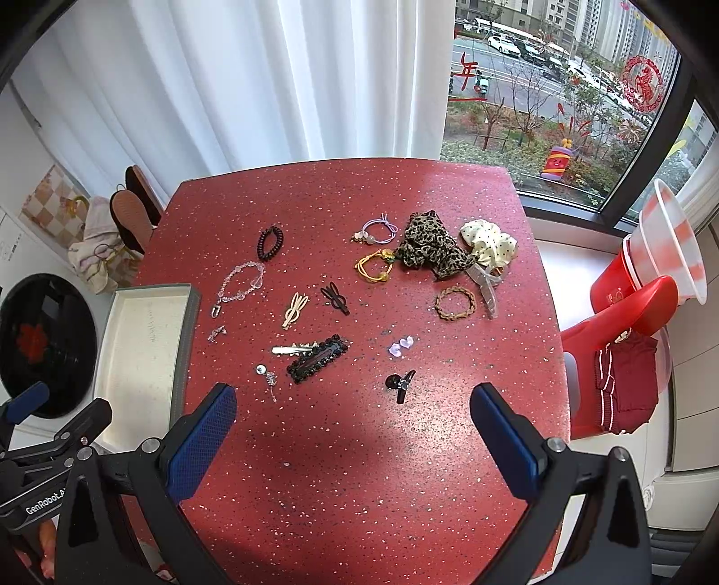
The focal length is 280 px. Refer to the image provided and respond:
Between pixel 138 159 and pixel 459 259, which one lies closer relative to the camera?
pixel 459 259

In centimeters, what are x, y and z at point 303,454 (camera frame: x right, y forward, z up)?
(-6.0, 30.1, -17.9)

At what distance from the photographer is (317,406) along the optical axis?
0.32 meters

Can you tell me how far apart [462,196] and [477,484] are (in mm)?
458

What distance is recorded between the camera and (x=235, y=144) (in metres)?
0.53

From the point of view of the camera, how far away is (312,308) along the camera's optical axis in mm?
377

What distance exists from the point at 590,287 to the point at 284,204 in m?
1.34

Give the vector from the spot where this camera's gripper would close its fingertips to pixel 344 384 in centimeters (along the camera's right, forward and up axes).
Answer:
(-1.1, 20.4, -5.8)

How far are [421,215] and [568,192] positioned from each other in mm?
1033

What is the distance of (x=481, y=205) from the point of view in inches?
17.16

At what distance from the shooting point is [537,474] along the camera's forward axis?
56 millimetres

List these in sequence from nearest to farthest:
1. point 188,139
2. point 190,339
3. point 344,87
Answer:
point 190,339
point 344,87
point 188,139

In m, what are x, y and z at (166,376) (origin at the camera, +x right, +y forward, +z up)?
(-0.283, 0.344, -0.105)

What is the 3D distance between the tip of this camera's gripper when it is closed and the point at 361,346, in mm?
222

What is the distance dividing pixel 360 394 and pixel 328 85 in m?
0.56

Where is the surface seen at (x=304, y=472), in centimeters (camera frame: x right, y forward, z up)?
(-5.8, 29.1, -20.1)

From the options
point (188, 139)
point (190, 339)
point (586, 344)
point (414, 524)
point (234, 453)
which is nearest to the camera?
point (414, 524)

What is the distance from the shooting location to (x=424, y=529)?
25.0cm

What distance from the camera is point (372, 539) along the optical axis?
0.819 feet

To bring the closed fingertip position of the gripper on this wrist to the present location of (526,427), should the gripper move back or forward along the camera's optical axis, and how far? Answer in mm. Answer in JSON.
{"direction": "back", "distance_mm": 57}

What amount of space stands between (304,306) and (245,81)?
500 mm

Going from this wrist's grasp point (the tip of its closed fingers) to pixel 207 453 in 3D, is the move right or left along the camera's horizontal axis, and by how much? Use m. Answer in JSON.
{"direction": "left", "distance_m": 0.054}

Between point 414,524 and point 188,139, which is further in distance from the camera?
point 188,139

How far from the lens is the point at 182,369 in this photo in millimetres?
340

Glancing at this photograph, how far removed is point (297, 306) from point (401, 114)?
0.45 m

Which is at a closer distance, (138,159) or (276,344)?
(276,344)

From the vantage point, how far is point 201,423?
0.08m
